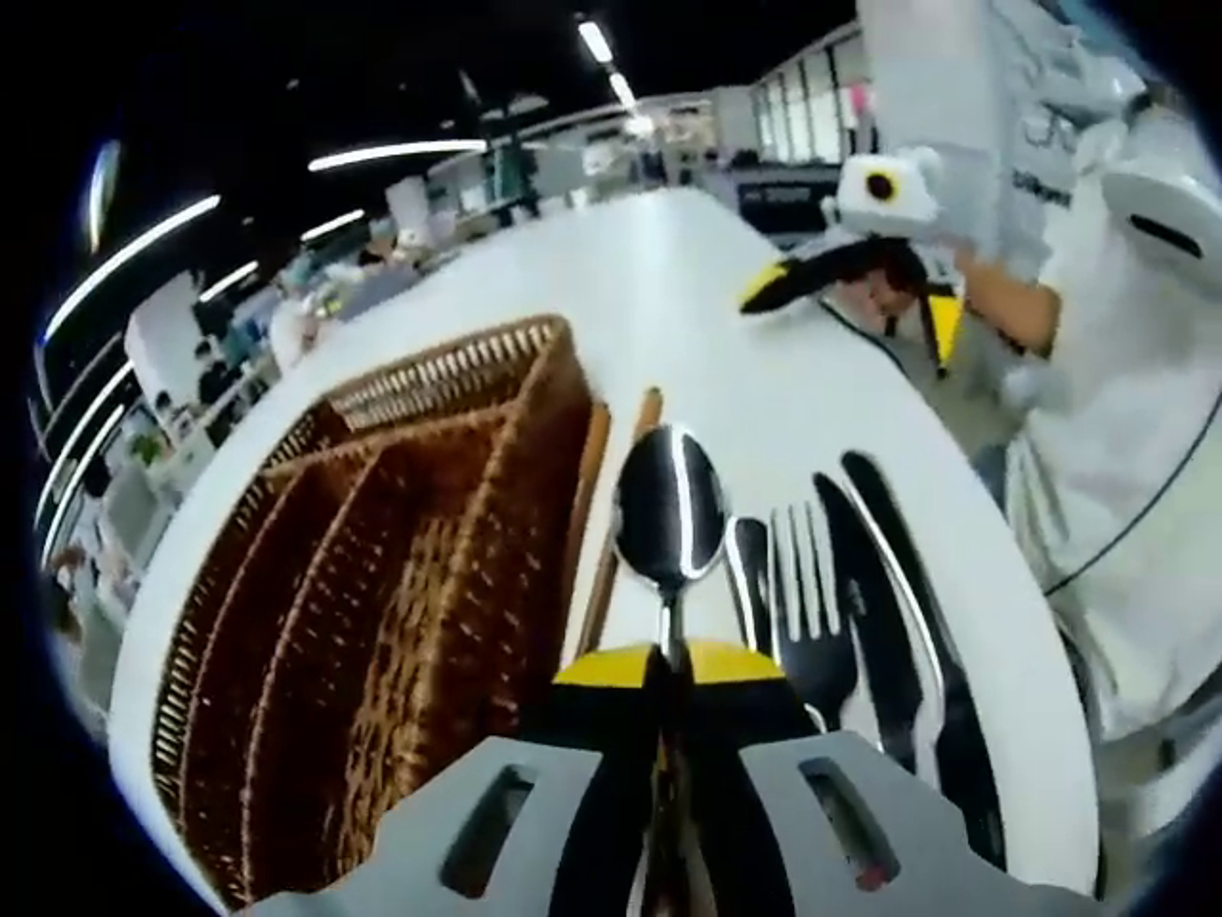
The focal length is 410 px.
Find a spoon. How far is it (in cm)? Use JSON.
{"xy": [669, 491], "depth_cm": 14.3}
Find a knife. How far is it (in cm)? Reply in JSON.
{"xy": [867, 602], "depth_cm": 11.5}
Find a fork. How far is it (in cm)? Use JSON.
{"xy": [816, 663], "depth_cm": 10.7}
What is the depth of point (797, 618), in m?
0.12
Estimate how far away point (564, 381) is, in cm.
19.5
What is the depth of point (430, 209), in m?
3.72
